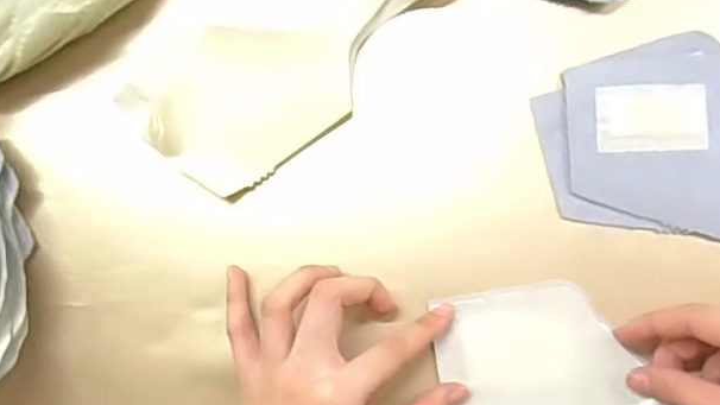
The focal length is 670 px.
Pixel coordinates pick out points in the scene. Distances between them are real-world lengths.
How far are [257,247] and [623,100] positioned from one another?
0.694ft

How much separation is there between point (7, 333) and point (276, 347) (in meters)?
0.148

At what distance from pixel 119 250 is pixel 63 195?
4.5cm

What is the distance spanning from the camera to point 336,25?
0.375m

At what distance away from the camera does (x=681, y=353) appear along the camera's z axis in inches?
12.99

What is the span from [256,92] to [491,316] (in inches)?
6.86

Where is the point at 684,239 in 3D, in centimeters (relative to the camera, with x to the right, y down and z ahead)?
(17.2, 2.1, 35.4)

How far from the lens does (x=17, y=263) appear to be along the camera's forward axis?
0.365 m

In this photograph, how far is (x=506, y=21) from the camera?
389mm

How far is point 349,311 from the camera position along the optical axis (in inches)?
14.38

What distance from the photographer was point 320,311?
326 millimetres

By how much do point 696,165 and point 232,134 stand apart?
0.801ft

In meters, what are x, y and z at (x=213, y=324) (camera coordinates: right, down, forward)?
(-0.082, 0.069, 0.369)

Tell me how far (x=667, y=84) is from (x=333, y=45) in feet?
0.580

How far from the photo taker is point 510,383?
350mm

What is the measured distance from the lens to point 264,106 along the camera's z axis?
368 millimetres

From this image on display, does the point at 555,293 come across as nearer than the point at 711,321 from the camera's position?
No

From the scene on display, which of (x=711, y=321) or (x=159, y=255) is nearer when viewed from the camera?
(x=711, y=321)

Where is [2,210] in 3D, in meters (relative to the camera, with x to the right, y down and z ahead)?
(-0.196, 0.006, 0.369)

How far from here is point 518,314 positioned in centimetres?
35.5
